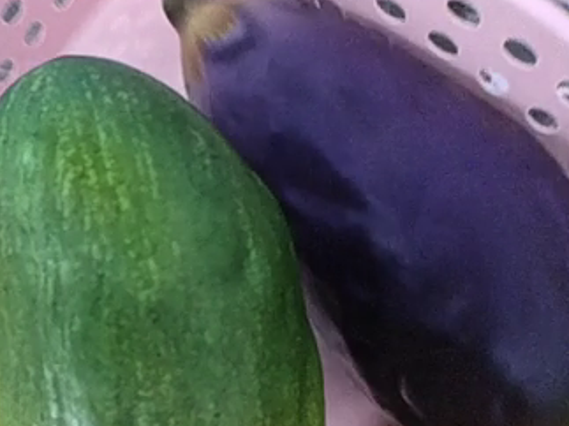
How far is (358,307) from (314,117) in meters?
0.040

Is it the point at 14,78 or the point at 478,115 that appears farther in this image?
the point at 14,78

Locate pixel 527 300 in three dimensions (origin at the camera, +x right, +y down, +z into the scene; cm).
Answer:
(5.0, 1.6, 11.7)

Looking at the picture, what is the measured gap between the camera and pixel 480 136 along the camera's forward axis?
0.123 m

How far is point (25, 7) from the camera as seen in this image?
15.8cm

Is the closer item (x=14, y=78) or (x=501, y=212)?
(x=501, y=212)

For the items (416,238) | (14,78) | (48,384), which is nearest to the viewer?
(48,384)

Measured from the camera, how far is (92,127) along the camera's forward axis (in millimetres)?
75

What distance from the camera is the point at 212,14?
5.34 inches

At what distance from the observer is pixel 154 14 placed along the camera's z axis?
0.635 ft

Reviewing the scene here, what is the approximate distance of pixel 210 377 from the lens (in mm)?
75

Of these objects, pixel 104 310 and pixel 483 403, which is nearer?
pixel 104 310

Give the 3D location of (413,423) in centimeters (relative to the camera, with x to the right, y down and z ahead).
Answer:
(3.1, 4.7, 13.2)

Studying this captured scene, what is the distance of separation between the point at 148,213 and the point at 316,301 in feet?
0.220

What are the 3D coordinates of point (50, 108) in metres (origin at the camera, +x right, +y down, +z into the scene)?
(-0.031, -0.015, 0.076)

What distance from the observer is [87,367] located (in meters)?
0.070

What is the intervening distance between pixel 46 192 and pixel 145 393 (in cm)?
2.8

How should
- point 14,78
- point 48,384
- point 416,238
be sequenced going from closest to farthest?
point 48,384
point 416,238
point 14,78

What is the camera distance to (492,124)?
127 millimetres

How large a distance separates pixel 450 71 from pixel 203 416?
10.5 centimetres

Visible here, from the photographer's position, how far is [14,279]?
0.239 ft
